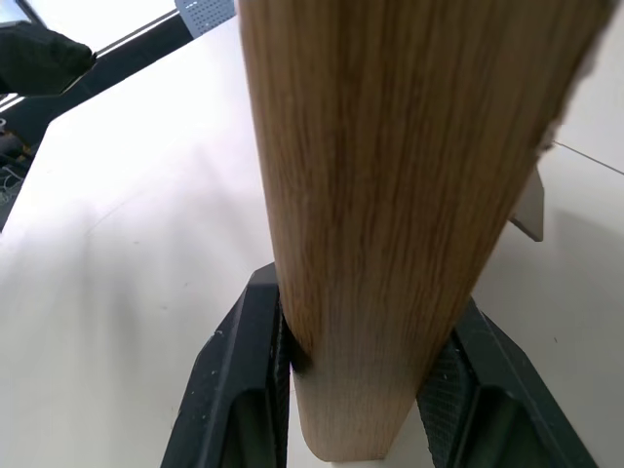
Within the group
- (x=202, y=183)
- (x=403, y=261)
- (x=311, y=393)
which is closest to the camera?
(x=403, y=261)

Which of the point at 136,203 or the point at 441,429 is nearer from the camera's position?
the point at 441,429

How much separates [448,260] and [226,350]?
3.6 cm

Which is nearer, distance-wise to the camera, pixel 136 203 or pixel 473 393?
pixel 473 393

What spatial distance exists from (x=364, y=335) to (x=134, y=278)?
0.24 m

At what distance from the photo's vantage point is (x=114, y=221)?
33.3 cm

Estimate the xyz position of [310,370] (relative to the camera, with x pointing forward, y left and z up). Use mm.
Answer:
(70, 0, -25)

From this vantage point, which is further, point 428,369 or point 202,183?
point 202,183

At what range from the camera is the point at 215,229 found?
26.3 centimetres

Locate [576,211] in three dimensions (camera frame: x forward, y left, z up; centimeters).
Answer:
(16.9, -11.8, 1.0)

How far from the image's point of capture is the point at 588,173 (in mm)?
184

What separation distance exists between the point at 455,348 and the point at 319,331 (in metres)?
0.02

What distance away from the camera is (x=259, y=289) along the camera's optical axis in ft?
0.23

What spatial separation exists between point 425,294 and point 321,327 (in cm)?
1.7

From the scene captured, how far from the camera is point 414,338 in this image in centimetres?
6.2

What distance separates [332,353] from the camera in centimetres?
6.5

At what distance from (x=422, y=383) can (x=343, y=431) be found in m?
0.03

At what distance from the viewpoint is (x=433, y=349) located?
0.07m

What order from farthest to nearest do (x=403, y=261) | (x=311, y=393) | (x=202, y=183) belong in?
1. (x=202, y=183)
2. (x=311, y=393)
3. (x=403, y=261)

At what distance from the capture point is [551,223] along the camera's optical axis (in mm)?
167

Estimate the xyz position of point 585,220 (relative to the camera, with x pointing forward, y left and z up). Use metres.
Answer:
(0.165, -0.119, 0.006)

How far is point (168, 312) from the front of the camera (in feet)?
0.74
